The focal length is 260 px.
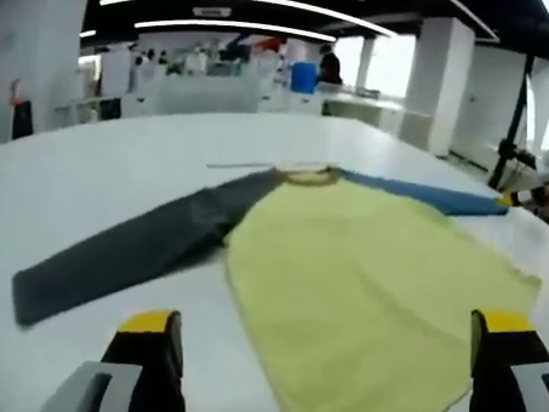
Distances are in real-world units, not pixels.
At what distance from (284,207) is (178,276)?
0.180m

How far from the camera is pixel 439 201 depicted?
424mm

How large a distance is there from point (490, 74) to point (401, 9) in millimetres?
2083

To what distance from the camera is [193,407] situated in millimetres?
130

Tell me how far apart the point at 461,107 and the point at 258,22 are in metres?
4.940

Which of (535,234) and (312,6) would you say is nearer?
(535,234)

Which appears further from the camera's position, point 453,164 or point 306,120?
point 453,164

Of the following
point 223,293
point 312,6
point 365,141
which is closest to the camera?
point 223,293

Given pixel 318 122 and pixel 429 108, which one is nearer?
pixel 318 122

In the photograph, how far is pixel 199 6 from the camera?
4.424 m

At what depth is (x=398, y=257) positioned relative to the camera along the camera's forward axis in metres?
0.278

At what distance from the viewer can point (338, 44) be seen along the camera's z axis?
5.535 meters

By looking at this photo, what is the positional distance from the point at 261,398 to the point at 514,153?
0.958m

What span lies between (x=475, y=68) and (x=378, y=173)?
5051 mm

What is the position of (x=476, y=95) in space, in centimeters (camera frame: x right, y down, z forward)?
(361.5, -211.6, 332.8)

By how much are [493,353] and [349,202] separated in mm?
345

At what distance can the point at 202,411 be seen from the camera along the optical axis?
12.8 cm

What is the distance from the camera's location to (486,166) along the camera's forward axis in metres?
3.370

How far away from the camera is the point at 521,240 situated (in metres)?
0.315

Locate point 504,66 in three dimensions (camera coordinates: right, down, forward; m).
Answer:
(3.907, -2.582, 2.650)

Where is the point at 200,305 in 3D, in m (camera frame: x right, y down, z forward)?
(-0.069, 0.087, 0.212)

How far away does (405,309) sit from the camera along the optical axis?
209 millimetres

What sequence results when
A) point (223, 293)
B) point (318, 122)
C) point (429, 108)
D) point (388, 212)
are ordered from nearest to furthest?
point (223, 293) → point (388, 212) → point (318, 122) → point (429, 108)
